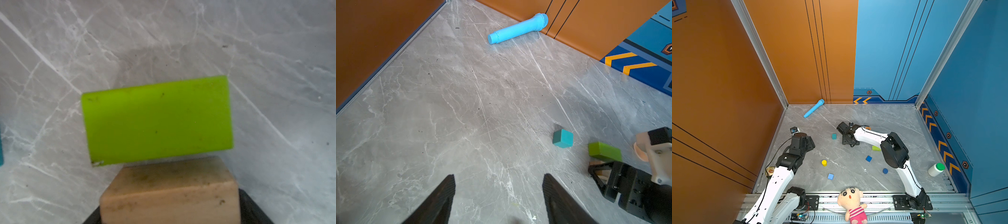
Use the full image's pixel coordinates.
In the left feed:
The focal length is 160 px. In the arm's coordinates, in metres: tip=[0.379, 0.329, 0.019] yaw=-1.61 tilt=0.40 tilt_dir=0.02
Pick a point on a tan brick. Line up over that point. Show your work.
Tan brick: pixel (172, 223)
Where the gripper would land: (176, 198)
Error right in the image ≈ 0.000 m
Error up in the image ≈ 0.009 m, after correcting for the viewing angle (in raw pixels, the point is below the landing spot)
Image right, in the arm's axes = (cos(yaw), sin(yaw)) = (cos(-1.61), sin(-1.61)) = (-0.039, -0.999)
Image up, in the arm's axes = (-sin(yaw), cos(yaw)) = (0.999, -0.039)
Move = error right * image right + error up * image up = 0.000 * (-0.039, -0.999) + 0.009 * (0.999, -0.039) = (0.009, 0.000) m
Goal = tip + move = (0.379, 0.329) + (0.009, 0.000) = (0.388, 0.329) m
Distance to move = sqrt(0.009^2 + 0.000^2) = 0.009 m
Already lined up (within 0.02 m)? 0.009 < 0.02, so yes
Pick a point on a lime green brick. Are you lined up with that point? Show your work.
Lime green brick: pixel (156, 119)
Where the gripper would land: (176, 198)
Error right in the image ≈ -0.007 m
Error up in the image ≈ 0.048 m
Image right, in the arm's axes = (cos(yaw), sin(yaw)) = (cos(-1.61), sin(-1.61)) = (-0.039, -0.999)
Image up, in the arm's axes = (-sin(yaw), cos(yaw)) = (0.999, -0.039)
Move = error right * image right + error up * image up = -0.007 * (-0.039, -0.999) + 0.048 * (0.999, -0.039) = (0.048, 0.005) m
Goal = tip + move = (0.379, 0.329) + (0.048, 0.005) = (0.427, 0.334) m
Distance to move = sqrt(0.048^2 + 0.005^2) = 0.048 m
Lined up (within 0.02 m)? 0.048 >= 0.02, so no
